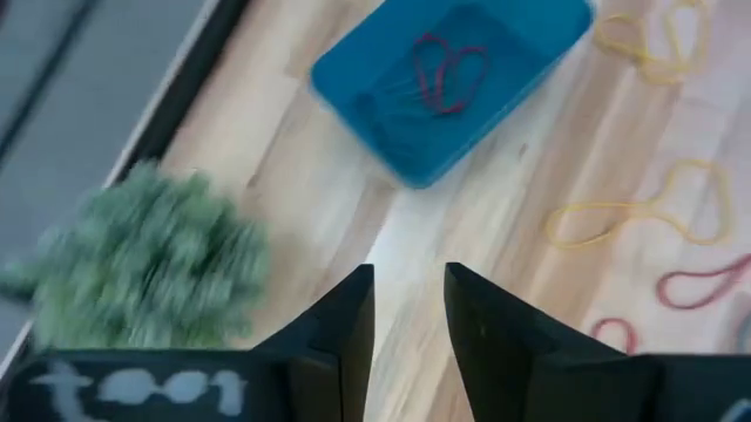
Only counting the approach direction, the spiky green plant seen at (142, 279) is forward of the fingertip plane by 9 centimetres.
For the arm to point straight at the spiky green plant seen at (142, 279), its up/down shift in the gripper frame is 5 centimetres down.
